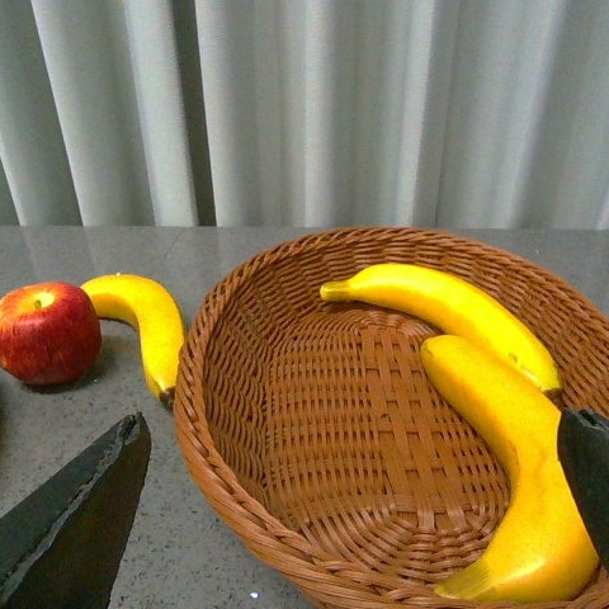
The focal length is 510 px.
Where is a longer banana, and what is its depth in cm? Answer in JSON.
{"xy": [430, 294], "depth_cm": 38.6}
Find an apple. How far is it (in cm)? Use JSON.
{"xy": [45, 324], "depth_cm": 33.4}
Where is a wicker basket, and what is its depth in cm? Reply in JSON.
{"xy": [320, 443], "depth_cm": 29.6}
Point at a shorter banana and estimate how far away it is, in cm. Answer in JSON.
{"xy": [137, 301], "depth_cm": 40.1}
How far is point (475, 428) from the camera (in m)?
0.294
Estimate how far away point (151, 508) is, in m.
0.270
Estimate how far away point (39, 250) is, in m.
0.577
